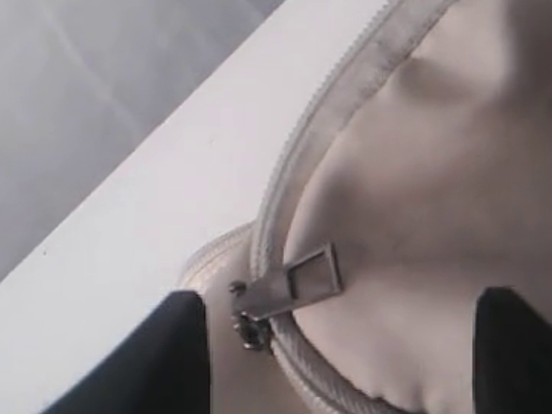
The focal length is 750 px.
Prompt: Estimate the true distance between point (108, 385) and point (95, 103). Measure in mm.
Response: 472

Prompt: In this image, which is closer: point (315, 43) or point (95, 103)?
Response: point (315, 43)

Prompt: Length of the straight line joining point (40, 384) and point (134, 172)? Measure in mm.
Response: 128

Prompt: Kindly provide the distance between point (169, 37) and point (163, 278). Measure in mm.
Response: 198

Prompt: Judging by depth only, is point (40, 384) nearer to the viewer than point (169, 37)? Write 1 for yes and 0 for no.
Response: 1

